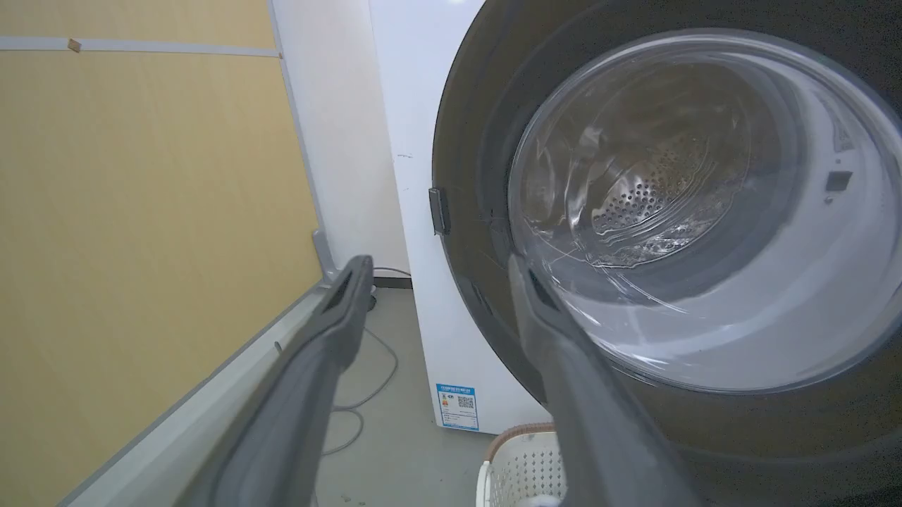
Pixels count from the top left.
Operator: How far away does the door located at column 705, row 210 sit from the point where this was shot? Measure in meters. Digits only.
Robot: 0.415
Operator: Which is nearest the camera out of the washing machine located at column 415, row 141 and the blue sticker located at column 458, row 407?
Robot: washing machine
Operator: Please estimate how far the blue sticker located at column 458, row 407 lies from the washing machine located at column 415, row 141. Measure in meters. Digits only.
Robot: 0.465
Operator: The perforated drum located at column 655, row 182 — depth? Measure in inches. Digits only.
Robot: 16.6
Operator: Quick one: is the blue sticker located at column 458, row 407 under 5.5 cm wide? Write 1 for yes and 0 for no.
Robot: 0
